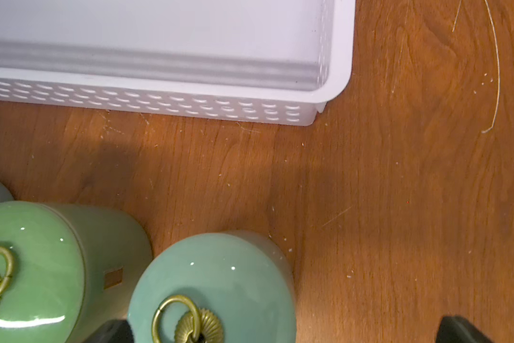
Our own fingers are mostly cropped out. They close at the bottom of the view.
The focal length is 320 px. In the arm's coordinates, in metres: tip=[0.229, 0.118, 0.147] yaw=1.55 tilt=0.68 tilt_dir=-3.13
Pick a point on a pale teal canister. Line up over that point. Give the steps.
Pale teal canister: at (212, 330)
Going straight down, the gripper lands at: (293, 300)
Gap right in the picture ≈ -0.035 m
Gap up in the picture ≈ -0.010 m
Picture right, in the arm's axes = (cos(yaw), sin(yaw)) = (cos(1.55), sin(1.55)) = (0.021, 1.000)
Picture up, in the arm's axes = (-sin(yaw), cos(yaw)) = (-1.000, 0.021)
Move = gap right × picture right + gap up × picture up = -0.035 × (0.021, 1.000) + (-0.010) × (-1.000, 0.021) = (0.009, -0.035) m
Goal = tip + move = (0.229, 0.118) + (0.009, -0.035) = (0.238, 0.083) m
Distance to move = √(0.009² + (-0.035)²) = 0.036 m
Lined up to begin with (within 0.02 m)? 0.036 ≥ 0.02, so no
